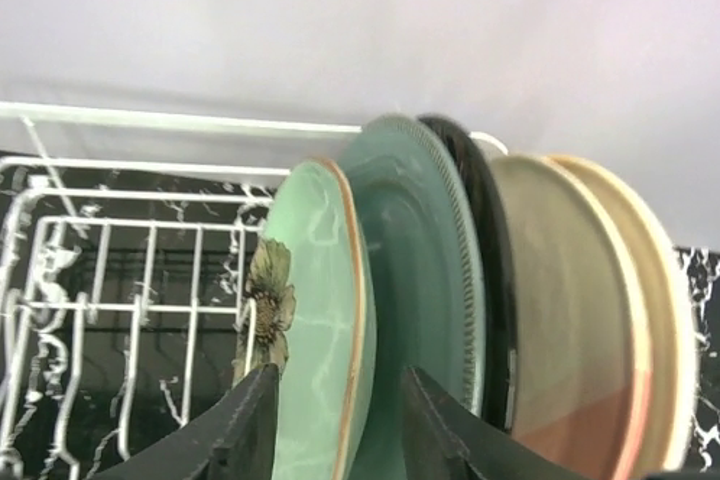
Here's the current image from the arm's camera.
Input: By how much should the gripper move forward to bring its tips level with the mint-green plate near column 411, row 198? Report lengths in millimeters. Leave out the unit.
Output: 102
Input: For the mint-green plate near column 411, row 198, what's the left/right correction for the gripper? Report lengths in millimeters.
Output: right: 30
